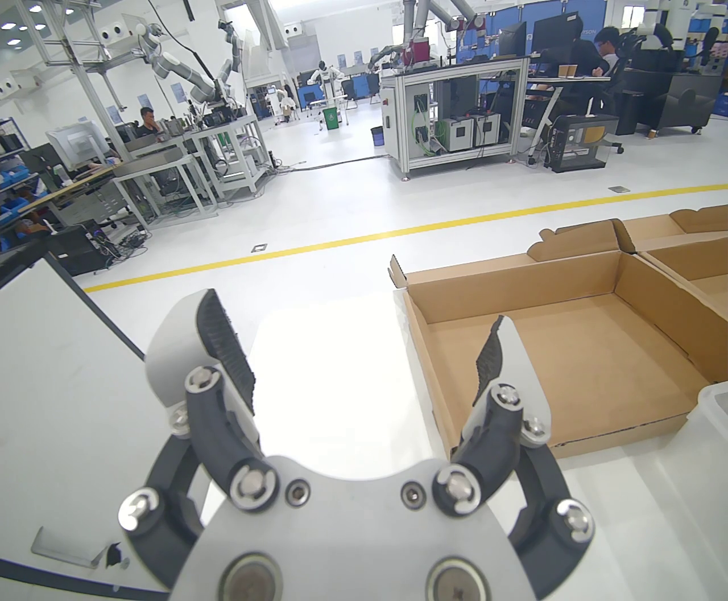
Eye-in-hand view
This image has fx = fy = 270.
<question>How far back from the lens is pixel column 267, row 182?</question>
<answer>3.74 m</answer>
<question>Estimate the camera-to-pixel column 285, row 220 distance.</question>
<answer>2.66 m</answer>
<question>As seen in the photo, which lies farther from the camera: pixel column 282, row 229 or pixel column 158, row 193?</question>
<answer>pixel column 158, row 193</answer>
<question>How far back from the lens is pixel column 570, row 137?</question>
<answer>2.42 m</answer>
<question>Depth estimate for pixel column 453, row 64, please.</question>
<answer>2.63 m</answer>
